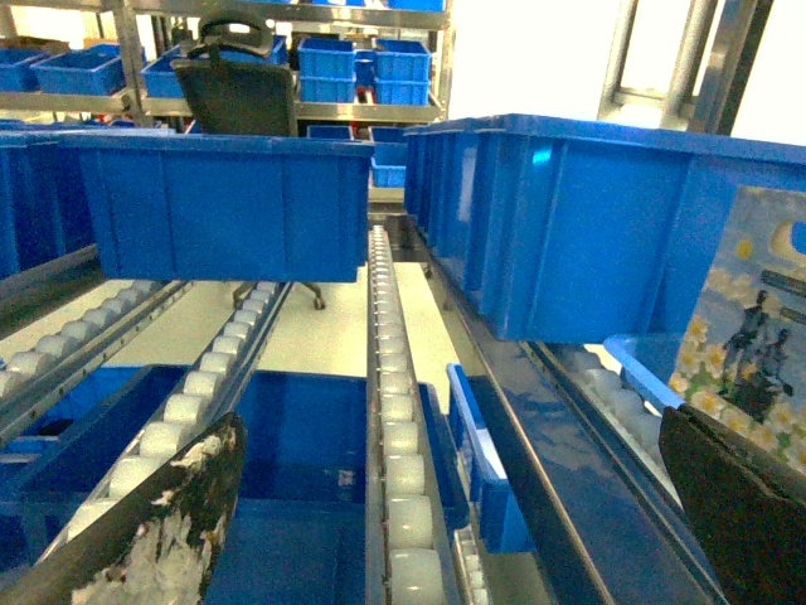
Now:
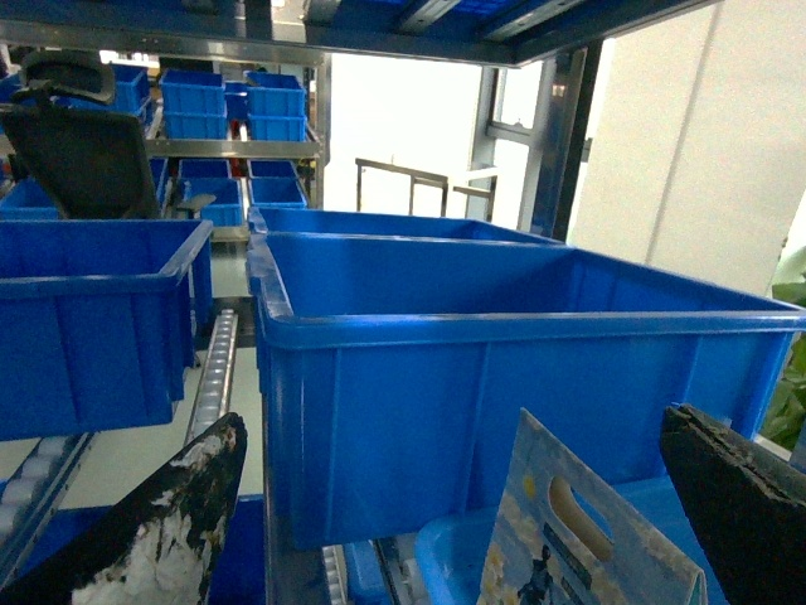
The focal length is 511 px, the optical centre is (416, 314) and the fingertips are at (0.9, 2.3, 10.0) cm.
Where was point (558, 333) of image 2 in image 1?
[756, 154]
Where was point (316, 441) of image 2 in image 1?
[531, 236]
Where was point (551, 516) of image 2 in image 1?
[772, 260]
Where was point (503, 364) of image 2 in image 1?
[701, 183]
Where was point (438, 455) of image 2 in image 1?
[631, 269]
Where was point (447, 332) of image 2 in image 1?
[660, 139]
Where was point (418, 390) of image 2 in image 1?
[624, 197]
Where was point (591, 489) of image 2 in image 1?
out of view
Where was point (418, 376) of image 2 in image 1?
[626, 183]
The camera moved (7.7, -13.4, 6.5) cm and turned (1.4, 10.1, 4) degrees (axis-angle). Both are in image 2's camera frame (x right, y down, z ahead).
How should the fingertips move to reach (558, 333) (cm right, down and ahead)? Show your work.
Match in image 1: (756, 154)
Lens distortion: small
Without the rotation = (756, 154) rotated by (-1.4, -10.1, -4) degrees = (627, 163)
Parallax in y = 163 - 333 = -170 px
Pixels from centre = 163 - 314 = -151 px
Depth = (focal length × move down - pixels from centre × move ahead) / parallax = (511 × (-13.4) - (-151) × 6.5) / (-170) = (-6847.4 - (-981.5)) / (-170) = -5865.9 / (-170) = 34.5 cm
Right of the camera = (x - centre x) × depth / focal length = (558 - 416) × 34.5 / 511 = 9.6 cm
Down from the camera = (y - centre y) × depth / focal length = (333 - 314) × 34.5 / 511 = 1.3 cm
From the fingertips = (right, down, depth) - fingertips = (9.6, 1.3, 34.5) - (0.9, 2.3, 10.0) = (8.7, -1.0, 24.5) cm
Between the fingers? no
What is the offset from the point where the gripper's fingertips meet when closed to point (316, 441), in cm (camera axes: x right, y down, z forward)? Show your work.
Match in image 1: (531, 236)
Lens distortion: small
Without the rotation = (531, 236) rotated by (-1.4, -10.1, -4) degrees = (434, 246)
Parallax in y = 246 - 441 = -195 px
Pixels from centre = 246 - 314 = -68 px
Depth = (focal length × move down - pixels from centre × move ahead) / parallax = (511 × (-13.4) - (-68) × 6.5) / (-195) = (-6847.4 - (-442)) / (-195) = -6405.4 / (-195) = 32.8 cm
Right of the camera = (x - centre x) × depth / focal length = (316 - 416) × 32.8 / 511 = -6.4 cm
Down from the camera = (y - centre y) × depth / focal length = (441 - 314) × 32.8 / 511 = 8.2 cm
From the fingertips = (right, down, depth) - fingertips = (-6.4, 8.2, 32.8) - (0.9, 2.3, 10.0) = (-7.3, 5.9, 22.8) cm
Between the fingers? no
